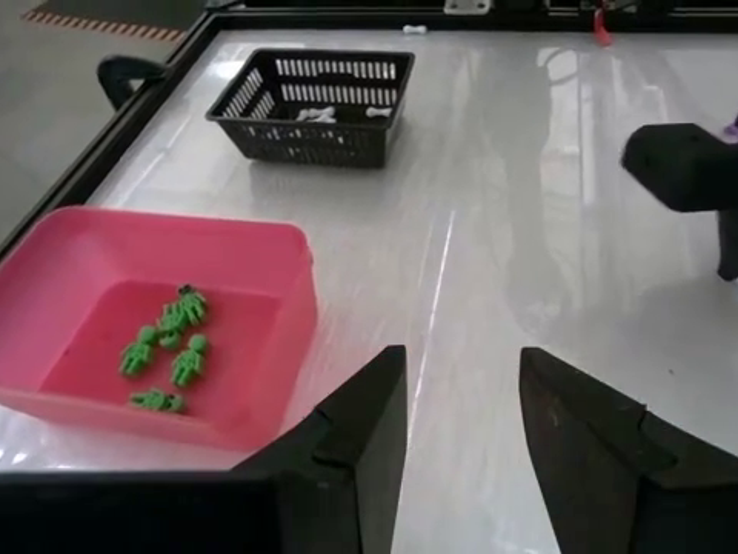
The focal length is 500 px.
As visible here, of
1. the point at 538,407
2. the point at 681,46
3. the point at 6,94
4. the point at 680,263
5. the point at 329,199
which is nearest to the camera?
the point at 538,407

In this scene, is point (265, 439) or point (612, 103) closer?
point (265, 439)

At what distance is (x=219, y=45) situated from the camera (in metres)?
0.61

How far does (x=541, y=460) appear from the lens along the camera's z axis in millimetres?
88

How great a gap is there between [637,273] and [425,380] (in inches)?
6.53

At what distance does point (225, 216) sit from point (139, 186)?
0.10 metres

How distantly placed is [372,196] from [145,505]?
38.5cm

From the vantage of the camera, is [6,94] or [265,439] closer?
[265,439]

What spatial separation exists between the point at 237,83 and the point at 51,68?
2.53 meters

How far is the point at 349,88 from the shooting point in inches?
18.73

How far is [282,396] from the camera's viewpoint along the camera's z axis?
0.29 metres

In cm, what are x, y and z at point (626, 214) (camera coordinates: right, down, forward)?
(19.5, -4.7, 35.9)

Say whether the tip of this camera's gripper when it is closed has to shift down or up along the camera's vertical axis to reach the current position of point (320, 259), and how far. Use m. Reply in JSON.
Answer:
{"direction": "up", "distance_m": 0.033}

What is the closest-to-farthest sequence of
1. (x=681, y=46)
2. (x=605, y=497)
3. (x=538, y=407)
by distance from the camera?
(x=605, y=497), (x=538, y=407), (x=681, y=46)

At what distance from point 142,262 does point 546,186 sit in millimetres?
310

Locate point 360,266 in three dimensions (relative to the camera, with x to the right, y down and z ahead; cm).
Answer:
(-0.5, -0.7, 36.8)

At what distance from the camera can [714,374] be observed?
0.28m

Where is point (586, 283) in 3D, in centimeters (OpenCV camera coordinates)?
(14.9, 0.5, 32.8)

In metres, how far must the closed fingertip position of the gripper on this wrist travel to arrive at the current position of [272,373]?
0.18

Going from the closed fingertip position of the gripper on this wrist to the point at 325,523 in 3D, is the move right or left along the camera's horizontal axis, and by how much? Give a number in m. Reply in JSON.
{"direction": "left", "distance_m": 0.025}

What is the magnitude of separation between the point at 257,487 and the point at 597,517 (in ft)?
0.18

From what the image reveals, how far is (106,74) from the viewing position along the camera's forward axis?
55.0 cm

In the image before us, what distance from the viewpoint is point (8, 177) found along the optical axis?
195.9 centimetres

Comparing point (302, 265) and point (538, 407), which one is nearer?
point (538, 407)

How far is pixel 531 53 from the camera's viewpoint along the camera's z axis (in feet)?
1.68

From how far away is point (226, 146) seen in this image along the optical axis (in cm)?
48.0

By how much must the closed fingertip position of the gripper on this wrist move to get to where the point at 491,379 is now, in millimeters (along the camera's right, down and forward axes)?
(53, 42, 190)
